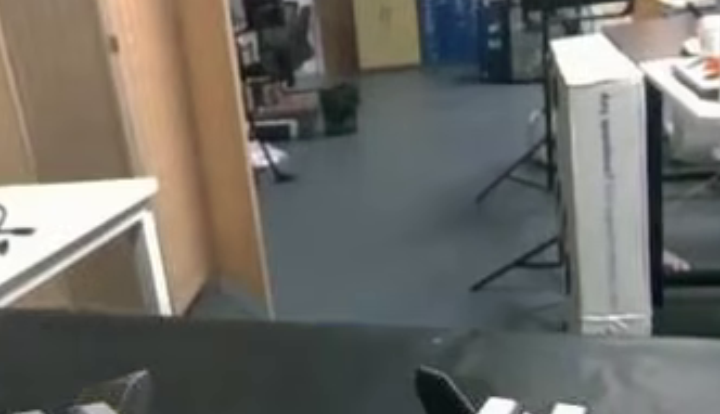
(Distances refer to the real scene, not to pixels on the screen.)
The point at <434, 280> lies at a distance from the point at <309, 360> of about 2.02 metres.
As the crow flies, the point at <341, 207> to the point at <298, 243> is 0.47 metres.
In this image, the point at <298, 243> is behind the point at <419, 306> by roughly 0.73 metres.
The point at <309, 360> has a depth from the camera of 0.63 metres.
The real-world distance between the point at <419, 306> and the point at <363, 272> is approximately 0.40 metres.
